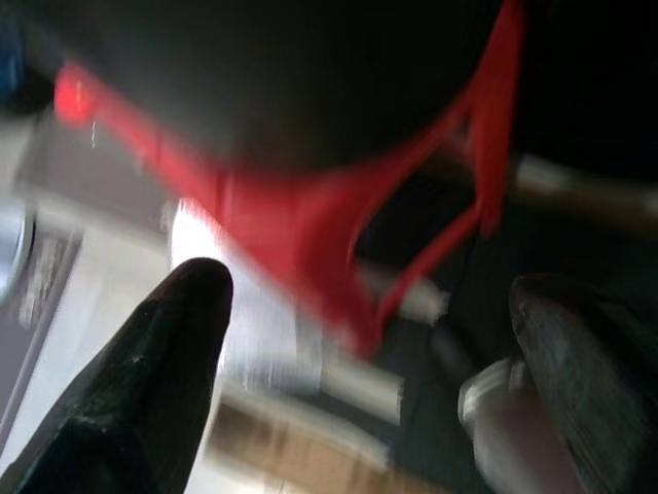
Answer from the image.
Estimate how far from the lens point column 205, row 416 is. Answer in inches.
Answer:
3.1
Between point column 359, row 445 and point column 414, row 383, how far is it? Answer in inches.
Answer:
5.7
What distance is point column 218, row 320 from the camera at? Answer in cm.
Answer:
8.8
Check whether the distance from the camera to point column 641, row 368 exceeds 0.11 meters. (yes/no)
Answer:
no
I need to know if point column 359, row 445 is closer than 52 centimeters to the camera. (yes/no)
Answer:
no
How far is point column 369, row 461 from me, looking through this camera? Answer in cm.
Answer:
71.1
